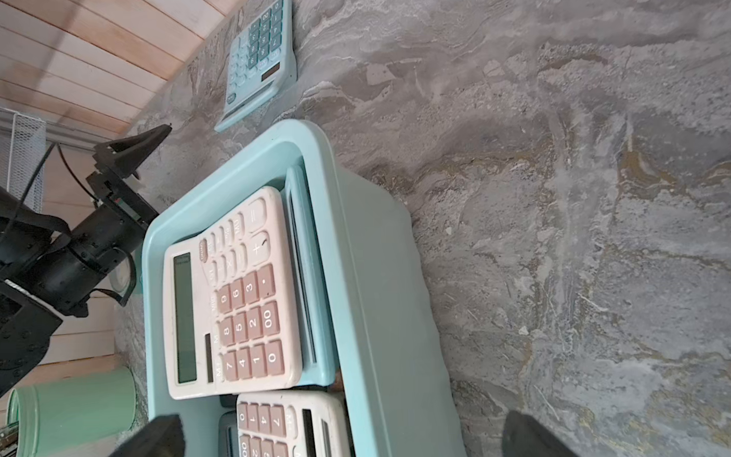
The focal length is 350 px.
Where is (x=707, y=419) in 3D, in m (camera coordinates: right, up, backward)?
(0.185, -0.097, -0.200)

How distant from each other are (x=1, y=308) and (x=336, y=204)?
349 mm

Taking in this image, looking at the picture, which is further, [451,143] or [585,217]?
[451,143]

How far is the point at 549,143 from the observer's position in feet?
0.837

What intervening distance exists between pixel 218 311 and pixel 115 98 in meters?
0.666

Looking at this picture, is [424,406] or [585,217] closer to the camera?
[424,406]

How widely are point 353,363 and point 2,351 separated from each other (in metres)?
0.353

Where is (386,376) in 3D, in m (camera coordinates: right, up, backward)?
(0.010, -0.071, -0.178)

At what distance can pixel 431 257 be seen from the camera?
300mm

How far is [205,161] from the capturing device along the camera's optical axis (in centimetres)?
53.0

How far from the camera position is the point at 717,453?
0.645 ft

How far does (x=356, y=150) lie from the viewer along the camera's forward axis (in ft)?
1.174

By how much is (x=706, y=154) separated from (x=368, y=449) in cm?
23.7

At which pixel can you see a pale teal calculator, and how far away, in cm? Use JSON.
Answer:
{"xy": [259, 62], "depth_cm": 42.8}

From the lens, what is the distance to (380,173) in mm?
339

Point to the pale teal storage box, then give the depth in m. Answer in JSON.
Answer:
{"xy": [384, 304], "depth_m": 0.203}

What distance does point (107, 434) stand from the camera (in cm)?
56.6

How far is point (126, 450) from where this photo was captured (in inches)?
2.90

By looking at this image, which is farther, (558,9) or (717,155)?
(558,9)
